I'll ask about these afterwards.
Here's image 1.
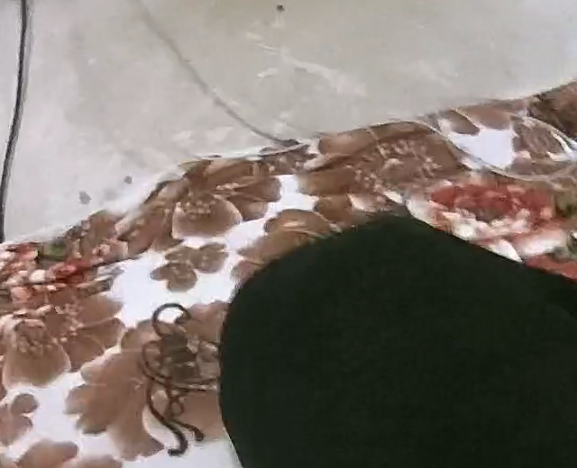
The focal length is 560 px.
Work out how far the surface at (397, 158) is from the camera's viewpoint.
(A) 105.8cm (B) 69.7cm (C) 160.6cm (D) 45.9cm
B
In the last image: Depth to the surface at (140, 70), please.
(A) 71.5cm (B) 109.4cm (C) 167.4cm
A
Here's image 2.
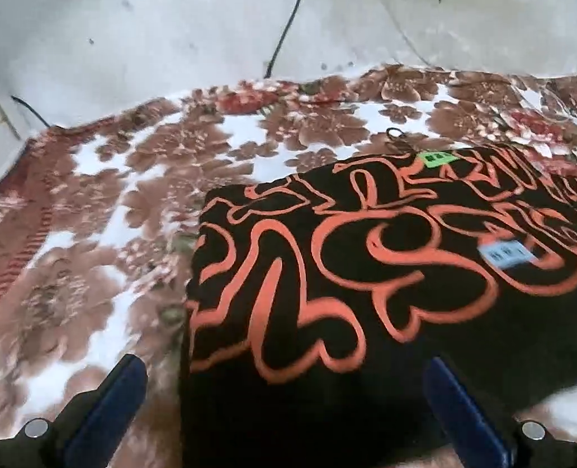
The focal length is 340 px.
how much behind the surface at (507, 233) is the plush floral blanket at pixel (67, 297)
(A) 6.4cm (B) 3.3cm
A
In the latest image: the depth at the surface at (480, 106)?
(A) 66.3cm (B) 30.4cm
A
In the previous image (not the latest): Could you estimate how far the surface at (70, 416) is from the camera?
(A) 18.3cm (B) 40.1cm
B
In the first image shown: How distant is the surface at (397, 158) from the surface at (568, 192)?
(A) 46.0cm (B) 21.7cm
B
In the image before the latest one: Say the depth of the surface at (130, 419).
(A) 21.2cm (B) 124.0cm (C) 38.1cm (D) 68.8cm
C
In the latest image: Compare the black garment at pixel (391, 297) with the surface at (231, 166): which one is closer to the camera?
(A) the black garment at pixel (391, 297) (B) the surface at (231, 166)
A
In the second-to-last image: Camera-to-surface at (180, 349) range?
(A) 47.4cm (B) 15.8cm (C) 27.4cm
A
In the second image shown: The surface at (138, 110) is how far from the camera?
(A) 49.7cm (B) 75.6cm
B
